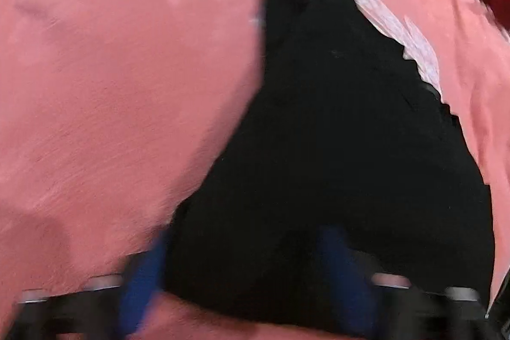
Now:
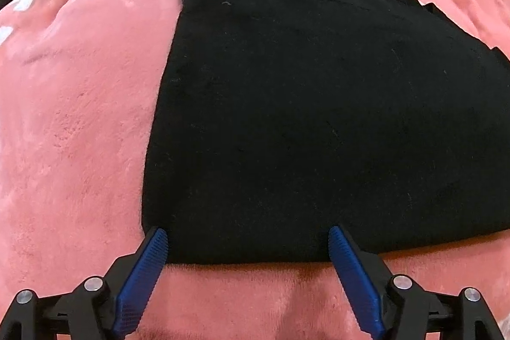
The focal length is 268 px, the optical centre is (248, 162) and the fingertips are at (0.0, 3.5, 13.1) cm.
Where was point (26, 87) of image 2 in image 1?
[2, 53]
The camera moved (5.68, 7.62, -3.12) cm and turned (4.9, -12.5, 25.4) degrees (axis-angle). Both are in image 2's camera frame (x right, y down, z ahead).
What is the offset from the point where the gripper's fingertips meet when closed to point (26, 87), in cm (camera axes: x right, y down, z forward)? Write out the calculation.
Match in image 1: (2, 53)
Lens distortion: too large to triangulate
Depth ~ 16.2 cm
Right of the camera ~ -18.9 cm
Down from the camera ~ -6.4 cm
Offset = (right, down, depth) - fingertips = (-18.9, -6.4, 16.2) - (0.0, 3.5, 13.1) = (-18.9, -9.9, 3.1) cm
Between the fingers? no
